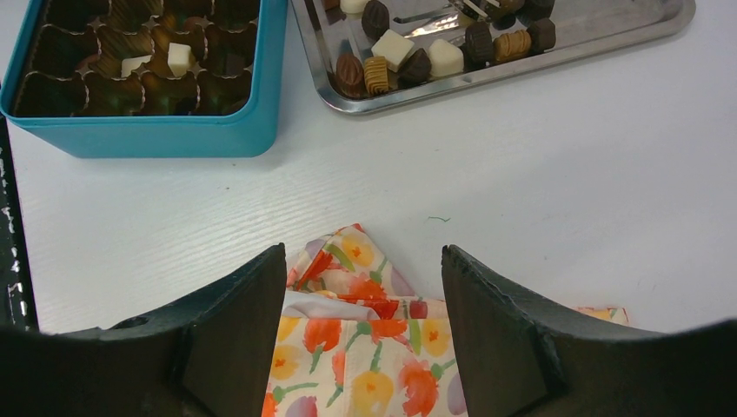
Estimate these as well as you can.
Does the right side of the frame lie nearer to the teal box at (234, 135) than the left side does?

no

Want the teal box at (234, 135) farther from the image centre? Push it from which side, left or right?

right

